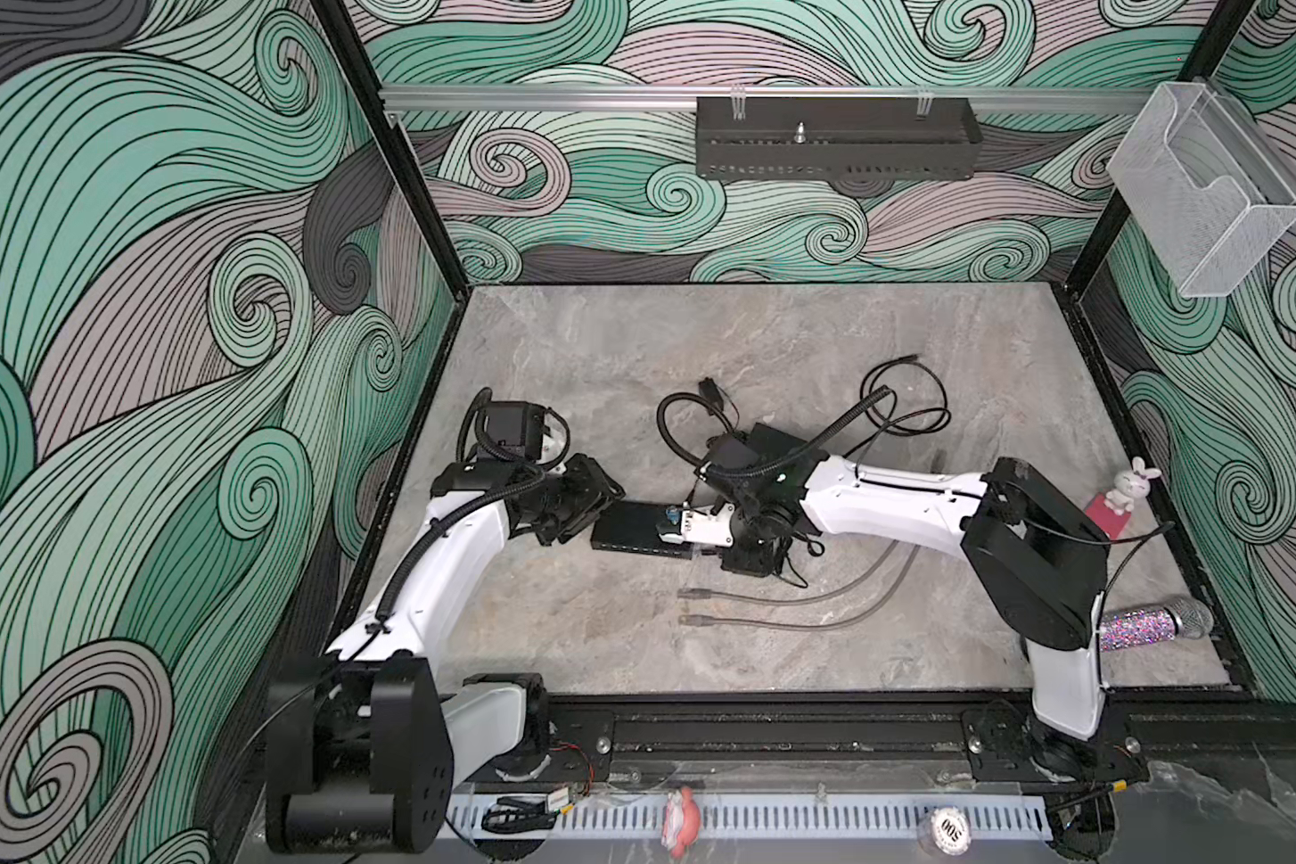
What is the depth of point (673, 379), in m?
1.103
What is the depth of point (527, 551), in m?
0.905
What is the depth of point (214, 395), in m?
0.701
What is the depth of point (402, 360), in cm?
108.7
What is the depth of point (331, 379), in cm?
90.1
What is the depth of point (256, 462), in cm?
75.9
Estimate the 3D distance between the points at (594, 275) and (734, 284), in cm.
27.4
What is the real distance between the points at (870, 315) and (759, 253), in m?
0.238
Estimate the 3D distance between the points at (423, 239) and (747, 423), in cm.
67.1
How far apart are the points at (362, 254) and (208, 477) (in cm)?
39.5
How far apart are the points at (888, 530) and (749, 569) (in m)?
0.257
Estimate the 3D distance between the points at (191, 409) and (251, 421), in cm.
9.0
